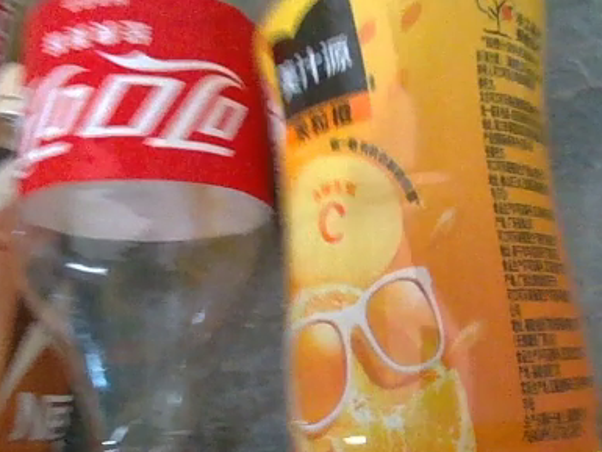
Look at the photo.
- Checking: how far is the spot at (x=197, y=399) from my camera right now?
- I'd say 0.145 m.
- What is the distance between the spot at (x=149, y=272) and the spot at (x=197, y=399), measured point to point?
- About 0.035 m.
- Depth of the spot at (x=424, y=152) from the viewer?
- That's 0.105 m.
